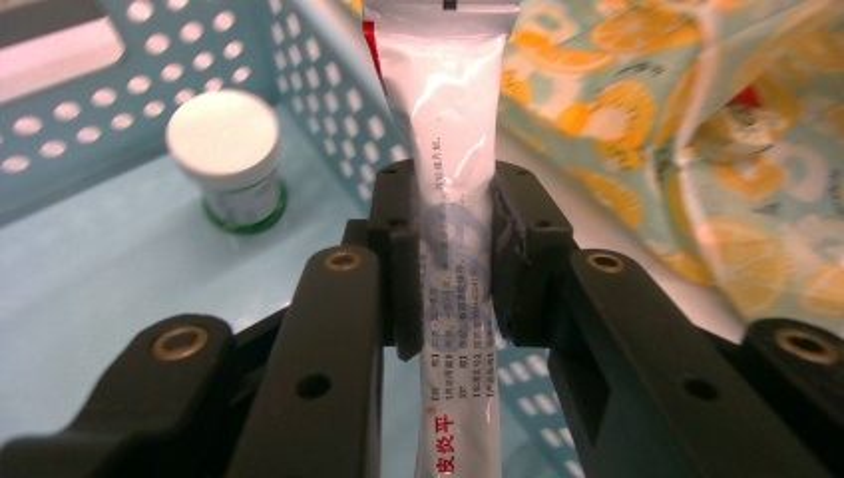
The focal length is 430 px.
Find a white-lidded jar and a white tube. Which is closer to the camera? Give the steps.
White-lidded jar: at (223, 150), depth ≈ 16.2 cm
White tube: at (454, 110), depth ≈ 9.1 cm
Comparison: 9.1 < 16.2
Closer: white tube
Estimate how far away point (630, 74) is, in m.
0.200
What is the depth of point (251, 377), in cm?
7.0
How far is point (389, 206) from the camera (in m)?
0.089
